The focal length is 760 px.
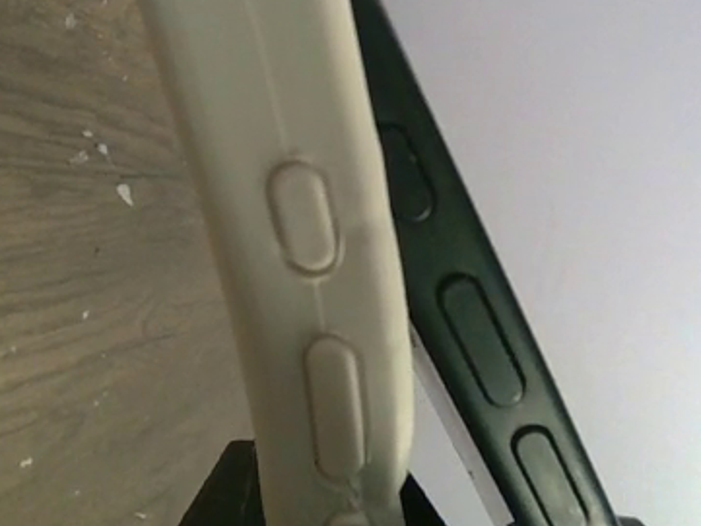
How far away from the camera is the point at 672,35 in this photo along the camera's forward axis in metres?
0.780

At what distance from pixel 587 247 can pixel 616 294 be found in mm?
56

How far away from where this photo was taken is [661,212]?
0.797m

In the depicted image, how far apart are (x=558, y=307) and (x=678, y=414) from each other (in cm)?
15.9

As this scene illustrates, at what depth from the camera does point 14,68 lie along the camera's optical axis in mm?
309

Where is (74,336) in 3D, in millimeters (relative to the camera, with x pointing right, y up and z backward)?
(-144, -38, -392)

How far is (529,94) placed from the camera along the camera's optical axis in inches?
32.14

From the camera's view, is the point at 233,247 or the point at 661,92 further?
the point at 661,92

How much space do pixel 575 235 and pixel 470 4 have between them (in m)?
0.274

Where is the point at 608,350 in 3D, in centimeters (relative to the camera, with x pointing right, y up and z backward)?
(27.0, -9.0, -82.1)

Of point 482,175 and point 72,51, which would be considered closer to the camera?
point 72,51

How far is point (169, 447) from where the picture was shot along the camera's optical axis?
536mm

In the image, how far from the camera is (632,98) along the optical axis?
0.794 meters

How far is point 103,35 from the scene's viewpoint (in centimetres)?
36.8

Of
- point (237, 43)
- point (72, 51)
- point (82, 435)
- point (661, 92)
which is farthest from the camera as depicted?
point (661, 92)

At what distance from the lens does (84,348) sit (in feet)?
1.322

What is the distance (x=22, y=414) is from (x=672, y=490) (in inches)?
27.08

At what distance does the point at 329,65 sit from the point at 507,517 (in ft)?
0.161

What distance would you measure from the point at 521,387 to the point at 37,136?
1.038 feet

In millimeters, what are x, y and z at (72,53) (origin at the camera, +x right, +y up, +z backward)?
(-131, 99, -346)

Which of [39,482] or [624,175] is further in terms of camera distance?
[624,175]

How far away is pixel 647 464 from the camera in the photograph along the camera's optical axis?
2.698ft

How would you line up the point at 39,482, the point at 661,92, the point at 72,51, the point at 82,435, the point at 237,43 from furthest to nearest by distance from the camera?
the point at 661,92
the point at 82,435
the point at 39,482
the point at 72,51
the point at 237,43
